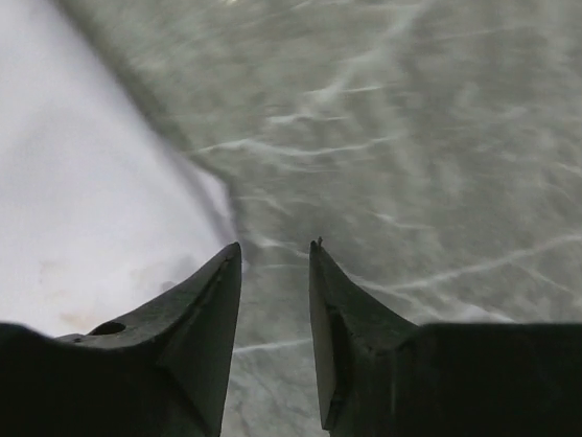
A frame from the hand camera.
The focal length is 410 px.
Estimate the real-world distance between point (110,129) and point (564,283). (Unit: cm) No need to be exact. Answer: ~24cm
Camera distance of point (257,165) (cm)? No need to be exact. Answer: ~18cm
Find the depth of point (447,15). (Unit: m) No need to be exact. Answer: ~0.17m
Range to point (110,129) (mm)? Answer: ~152mm
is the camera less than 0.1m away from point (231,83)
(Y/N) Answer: N
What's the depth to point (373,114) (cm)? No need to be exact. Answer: ~18cm
